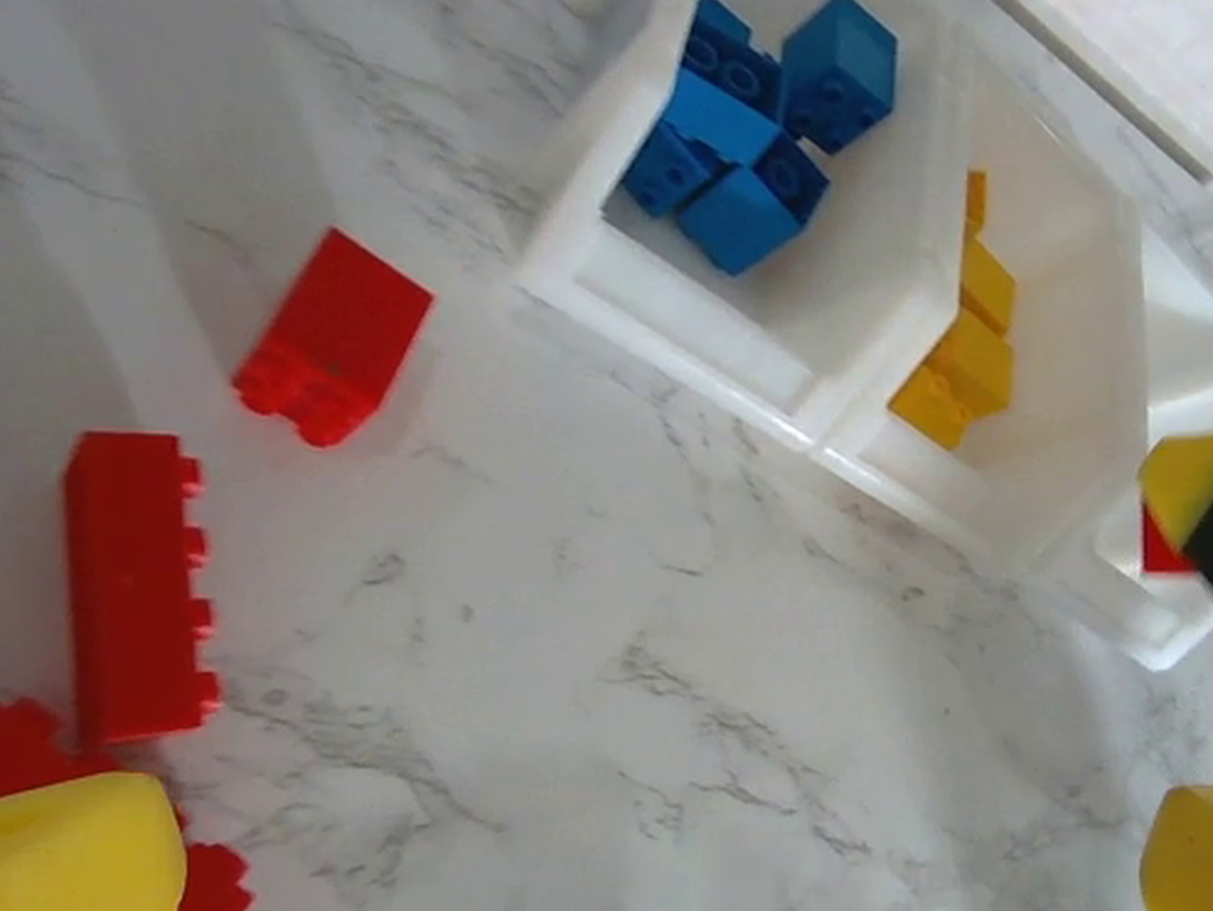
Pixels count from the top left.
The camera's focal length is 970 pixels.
the yellow brick at (985, 281) camera depth (centimetres): 42
the longer red lego at (143, 688) overall length (centimetres): 6
viewer distance to the longer red lego at (143, 688) (centimetres): 19
